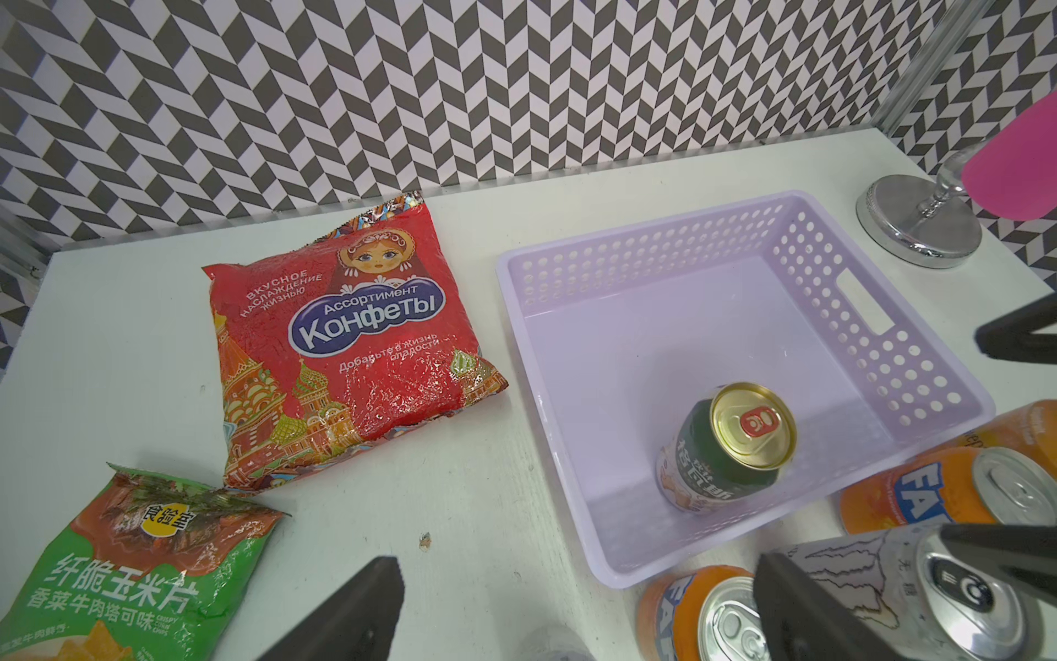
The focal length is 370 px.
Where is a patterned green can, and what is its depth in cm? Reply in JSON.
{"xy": [732, 446], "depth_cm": 23.3}
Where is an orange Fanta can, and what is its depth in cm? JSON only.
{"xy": [959, 485], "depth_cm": 23.5}
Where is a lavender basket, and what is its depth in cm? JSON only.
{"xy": [655, 310], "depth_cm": 41.2}
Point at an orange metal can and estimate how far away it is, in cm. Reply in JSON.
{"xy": [673, 609], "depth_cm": 21.2}
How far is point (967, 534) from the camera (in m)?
0.171
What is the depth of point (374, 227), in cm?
38.9
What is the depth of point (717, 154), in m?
0.565
